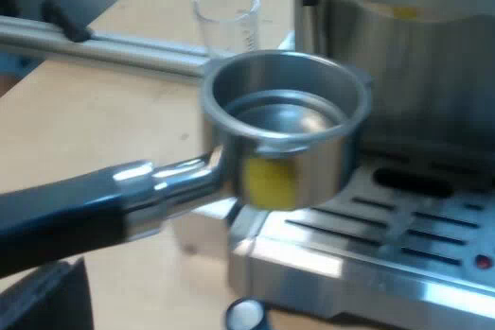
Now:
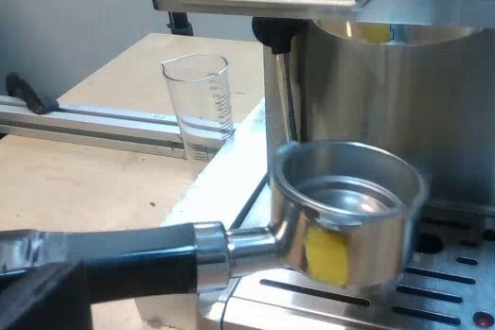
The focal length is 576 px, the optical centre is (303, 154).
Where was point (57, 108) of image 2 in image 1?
[92, 36]
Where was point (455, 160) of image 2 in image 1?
[472, 112]
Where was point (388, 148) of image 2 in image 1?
[409, 98]
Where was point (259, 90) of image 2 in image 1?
[286, 20]
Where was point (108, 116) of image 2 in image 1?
[140, 47]
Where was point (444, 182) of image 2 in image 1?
[460, 132]
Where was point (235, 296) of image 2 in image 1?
[260, 234]
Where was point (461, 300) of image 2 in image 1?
[464, 243]
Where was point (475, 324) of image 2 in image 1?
[475, 266]
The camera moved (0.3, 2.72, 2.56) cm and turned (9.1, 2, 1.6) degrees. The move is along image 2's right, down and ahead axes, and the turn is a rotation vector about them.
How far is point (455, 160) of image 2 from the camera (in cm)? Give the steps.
Same point in image 1: (472, 112)
Lens distortion: small
Corrected for the turn = (472, 112) rotated by (-9.1, -2, -1.6) degrees = (450, 199)
Disparity in y = 199 − 160 = 39 px
Pixels from centre = 199 − 154 = 45 px
Depth = (focal length × move down − pixels from centre × move ahead) ÷ disparity = (576 × 2.72 − 45 × 2.56) ÷ 39 = (1566.72 − 115.2) ÷ 39 = 1451.52 ÷ 39 = 37.2 cm
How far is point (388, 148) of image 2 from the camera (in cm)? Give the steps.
Same point in image 1: (409, 98)
Lens distortion: small
Corrected for the turn = (409, 98) rotated by (-9.1, -2, -1.6) degrees = (388, 187)
Disparity in y = 187 − 148 = 39 px
Pixels from centre = 187 − 154 = 33 px
Depth = (focal length × move down − pixels from centre × move ahead) ÷ disparity = (576 × 2.72 − 33 × 2.56) ÷ 39 = (1566.72 − 84.48) ÷ 39 = 1482.24 ÷ 39 = 38.0 cm
